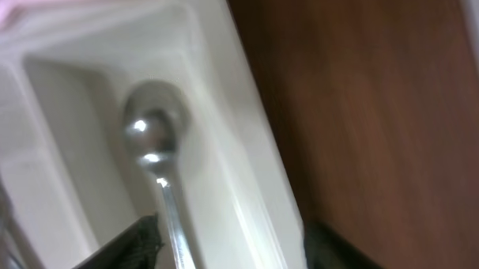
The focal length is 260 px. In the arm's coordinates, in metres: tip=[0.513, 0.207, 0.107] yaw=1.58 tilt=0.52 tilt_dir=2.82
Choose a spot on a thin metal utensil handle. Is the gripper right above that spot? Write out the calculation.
Thin metal utensil handle: pixel (184, 261)
Spot straight below the gripper: (204, 188)
Offset right in the image ≈ -0.015 m
Offset up in the image ≈ -0.057 m
Image right, in the arm's axes = (cos(yaw), sin(yaw)) = (cos(1.58), sin(1.58)) = (-0.009, 1.000)
Image up, in the arm's axes = (-sin(yaw), cos(yaw)) = (-1.000, -0.009)
Move = offset right × image right + offset up × image up = -0.015 × (-0.009, 1.000) + (-0.057) × (-1.000, -0.009) = (0.057, -0.014) m
Goal = tip + move = (0.513, 0.207) + (0.057, -0.014) = (0.570, 0.193) m
Distance to move = √(0.057² + (-0.014)²) = 0.059 m
Lined up (within 0.02 m)? 0.059 ≥ 0.02, so no
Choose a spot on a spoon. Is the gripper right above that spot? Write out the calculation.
Spoon: pixel (148, 129)
Spot straight below the gripper: (204, 188)
Offset right in the image ≈ -0.042 m
Offset up in the image ≈ 0.044 m
Image right, in the arm's axes = (cos(yaw), sin(yaw)) = (cos(1.58), sin(1.58)) = (-0.009, 1.000)
Image up, in the arm's axes = (-sin(yaw), cos(yaw)) = (-1.000, -0.009)
Move = offset right × image right + offset up × image up = -0.042 × (-0.009, 1.000) + 0.044 × (-1.000, -0.009) = (-0.044, -0.042) m
Goal = tip + move = (0.513, 0.207) + (-0.044, -0.042) = (0.469, 0.165) m
Distance to move = √((-0.044)² + (-0.042)²) = 0.061 m
Lined up (within 0.02 m)? 0.061 ≥ 0.02, so no
